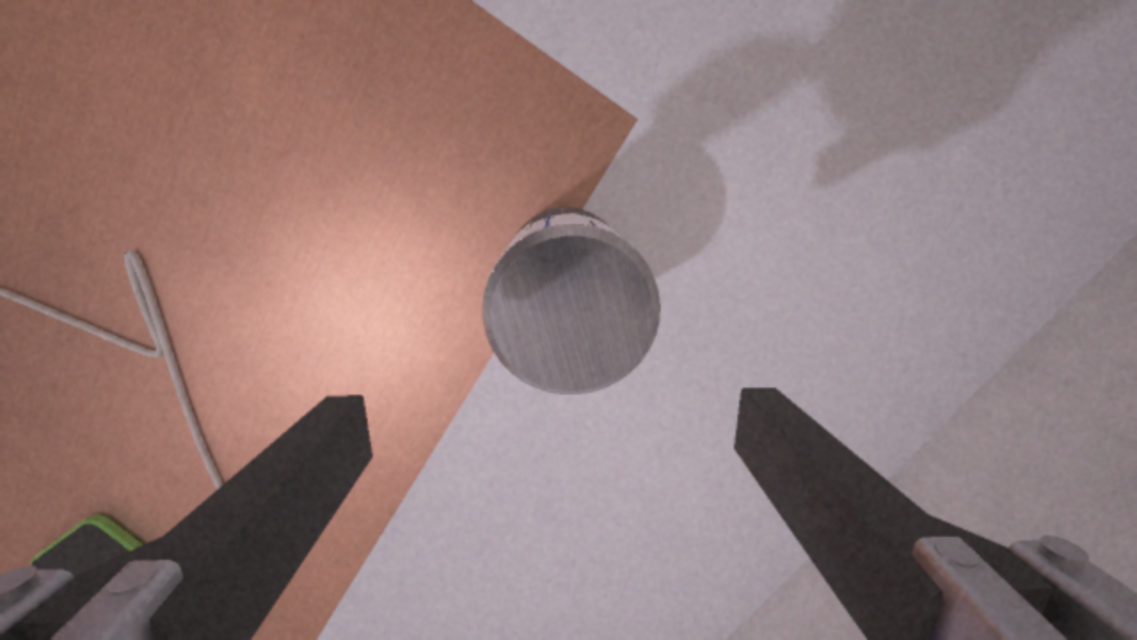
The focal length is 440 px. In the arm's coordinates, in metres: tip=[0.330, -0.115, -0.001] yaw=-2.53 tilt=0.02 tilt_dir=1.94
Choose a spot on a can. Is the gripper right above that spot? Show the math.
Can: pixel (571, 304)
Where the gripper would land: (555, 335)
Offset right in the image: about 0.007 m
Offset up in the image: about 0.013 m
Image right, in the arm's axes = (cos(yaw), sin(yaw)) = (cos(-2.53), sin(-2.53)) = (-0.819, -0.574)
Image up, in the arm's axes = (-sin(yaw), cos(yaw)) = (0.574, -0.819)
Move = offset right * image right + offset up * image up = 0.007 * (-0.819, -0.574) + 0.013 * (0.574, -0.819) = (0.002, -0.015) m
New position = tip + move = (0.330, -0.115) + (0.002, -0.015) = (0.332, -0.130) m
Distance to move = sqrt(0.002^2 + (-0.015)^2) = 0.015 m
Lined up (within 0.02 m)? 0.015 < 0.02, so yes
